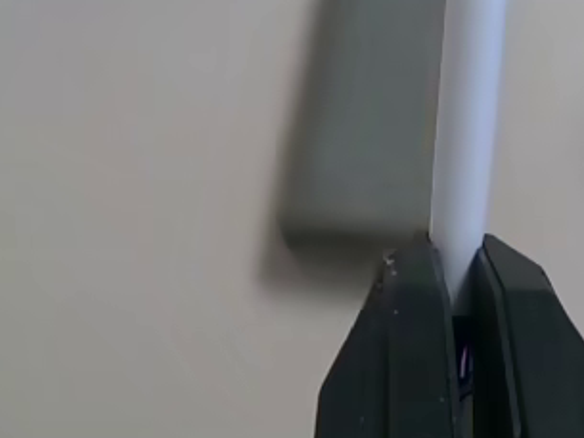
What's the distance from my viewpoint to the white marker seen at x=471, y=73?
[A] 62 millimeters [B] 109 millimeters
[B]
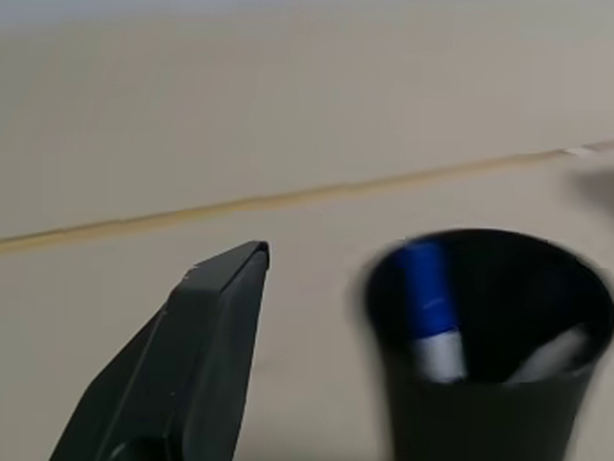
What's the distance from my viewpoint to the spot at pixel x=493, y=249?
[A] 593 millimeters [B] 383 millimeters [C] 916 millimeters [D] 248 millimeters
[D]
